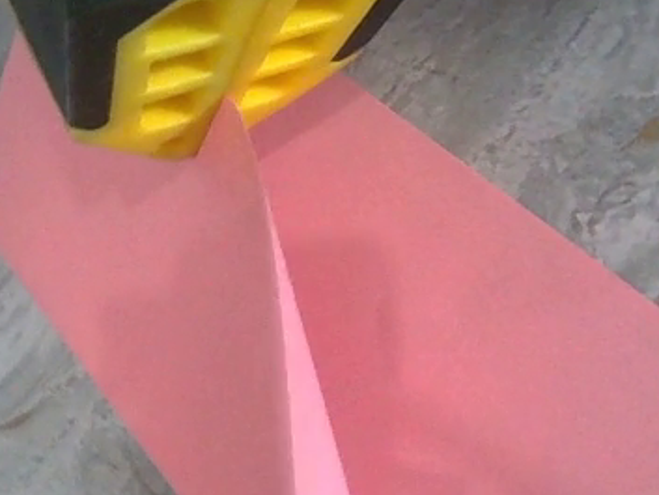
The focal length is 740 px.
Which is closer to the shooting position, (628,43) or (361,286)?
(628,43)

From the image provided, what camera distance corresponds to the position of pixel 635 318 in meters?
0.124

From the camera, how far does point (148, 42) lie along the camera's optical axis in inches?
3.47

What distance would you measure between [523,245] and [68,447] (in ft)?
0.439

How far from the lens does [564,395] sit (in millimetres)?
128

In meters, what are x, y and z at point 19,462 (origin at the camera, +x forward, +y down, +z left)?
(0.205, 0.063, 0.092)

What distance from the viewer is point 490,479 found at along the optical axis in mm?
133

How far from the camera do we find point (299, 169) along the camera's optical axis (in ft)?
0.528

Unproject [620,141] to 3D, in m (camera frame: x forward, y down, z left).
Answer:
(0.128, -0.017, -0.048)

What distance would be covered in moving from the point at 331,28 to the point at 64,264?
11.4cm

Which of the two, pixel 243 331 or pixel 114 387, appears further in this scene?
pixel 114 387

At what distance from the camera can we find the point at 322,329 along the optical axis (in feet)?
0.507

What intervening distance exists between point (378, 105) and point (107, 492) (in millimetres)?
120

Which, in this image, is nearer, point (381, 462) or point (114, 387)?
point (381, 462)

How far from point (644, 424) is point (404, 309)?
0.046 m

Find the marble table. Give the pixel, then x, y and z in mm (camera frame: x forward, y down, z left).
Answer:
[616, 6], at (130, -40, -48)

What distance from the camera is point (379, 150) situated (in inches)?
5.96

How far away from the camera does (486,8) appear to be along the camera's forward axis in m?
0.142
